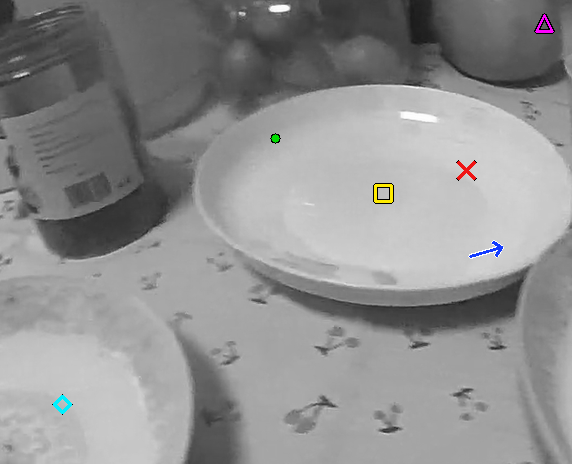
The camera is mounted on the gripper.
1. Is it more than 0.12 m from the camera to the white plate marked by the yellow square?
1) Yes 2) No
1
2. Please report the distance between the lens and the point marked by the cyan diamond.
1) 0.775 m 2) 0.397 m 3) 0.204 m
3
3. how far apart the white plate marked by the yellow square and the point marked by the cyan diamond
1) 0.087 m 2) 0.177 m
2
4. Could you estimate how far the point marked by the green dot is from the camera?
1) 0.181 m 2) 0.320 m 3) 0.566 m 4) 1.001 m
2
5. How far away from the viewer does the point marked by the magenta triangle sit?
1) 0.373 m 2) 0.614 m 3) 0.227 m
1
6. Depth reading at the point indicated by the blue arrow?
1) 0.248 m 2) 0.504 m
1
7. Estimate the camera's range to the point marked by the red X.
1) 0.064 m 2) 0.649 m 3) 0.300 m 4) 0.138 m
3
